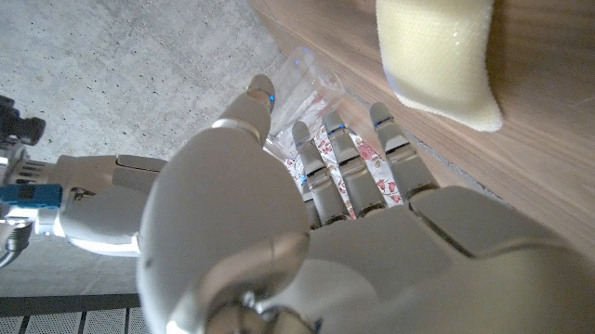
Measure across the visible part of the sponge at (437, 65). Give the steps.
True size ~ 6.4 cm
Opposite edges: (384, 69), (484, 62)
Apparent size = sqrt((484 - 384)**2 + (69 - 62)**2) = 100 px
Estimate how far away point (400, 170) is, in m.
0.109
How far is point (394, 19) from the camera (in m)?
0.131
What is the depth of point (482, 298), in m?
0.045
